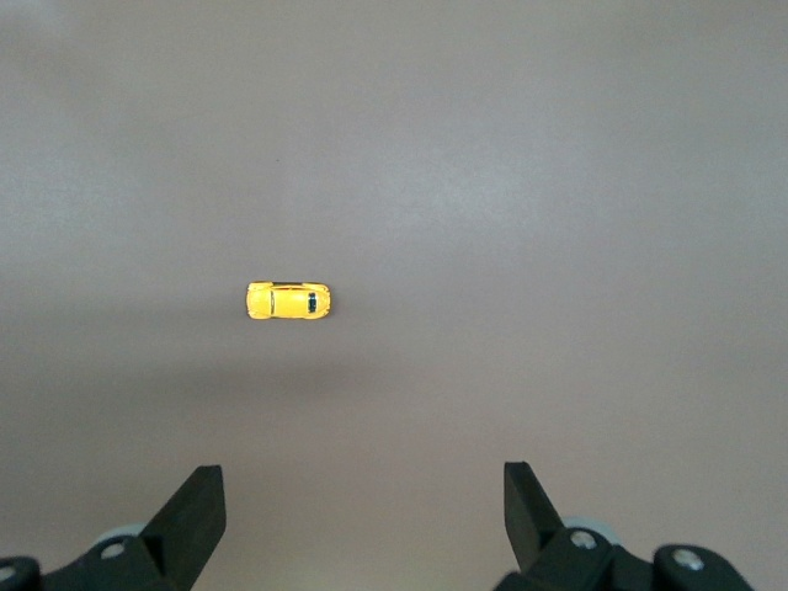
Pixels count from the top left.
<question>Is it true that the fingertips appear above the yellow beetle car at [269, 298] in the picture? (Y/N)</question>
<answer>N.</answer>
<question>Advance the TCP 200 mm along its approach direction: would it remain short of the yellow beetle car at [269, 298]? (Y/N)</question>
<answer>Y.</answer>
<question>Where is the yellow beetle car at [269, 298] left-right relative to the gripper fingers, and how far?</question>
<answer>Left by 142 mm.</answer>
